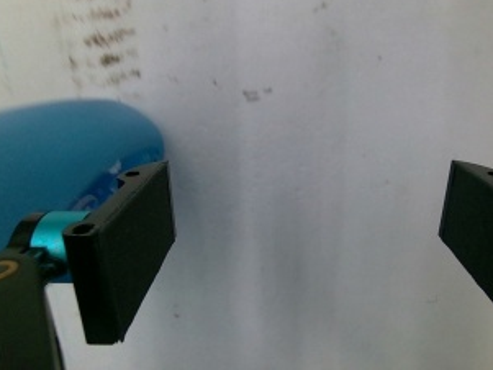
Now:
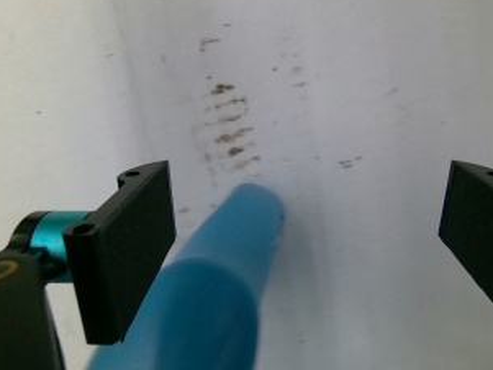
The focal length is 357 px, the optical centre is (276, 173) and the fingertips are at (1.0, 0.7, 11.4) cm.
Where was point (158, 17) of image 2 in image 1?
out of view
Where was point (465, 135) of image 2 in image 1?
[408, 79]
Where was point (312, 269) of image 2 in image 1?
[197, 226]
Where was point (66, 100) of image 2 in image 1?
out of view
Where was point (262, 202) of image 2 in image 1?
[140, 132]
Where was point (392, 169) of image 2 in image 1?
[309, 111]
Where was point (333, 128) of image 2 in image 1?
[239, 46]
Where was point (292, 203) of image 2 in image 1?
[178, 140]
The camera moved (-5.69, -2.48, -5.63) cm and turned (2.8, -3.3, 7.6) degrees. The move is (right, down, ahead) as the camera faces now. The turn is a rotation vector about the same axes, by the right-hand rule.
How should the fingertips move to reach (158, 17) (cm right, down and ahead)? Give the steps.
In image 1: out of view, so can't triangulate
Depth ≈ 24.6 cm
Right of the camera ≈ -8.3 cm
Down from the camera ≈ -10.9 cm
Offset = (right, down, depth) - fingertips = (-8.3, -10.9, 24.6) - (1.0, 0.7, 11.4) = (-9.3, -11.6, 13.2) cm
Between the fingers? no
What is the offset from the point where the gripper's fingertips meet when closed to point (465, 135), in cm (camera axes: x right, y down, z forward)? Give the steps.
In image 1: (408, 79)
Lens distortion: small
Without the rotation = (408, 79) rotated by (-2.8, 3.3, -7.6) degrees = (417, 77)
Parallax in y = 77 - 135 = -58 px
Pixels from centre = 77 - 173 = -96 px
Depth = (focal length · move down - pixels from centre · move ahead) / parallax = (357 · (-2.48) - (-96) · (-5.63)) / (-58) = (-885.36 - 540.48) / (-58) = -1425.84 / (-58) = 24.6 cm
Right of the camera ≈ 13.2 cm
Down from the camera ≈ -2.7 cm
Offset = (right, down, depth) - fingertips = (13.2, -2.7, 24.6) - (1.0, 0.7, 11.4) = (12.2, -3.4, 13.2) cm
Between the fingers? no
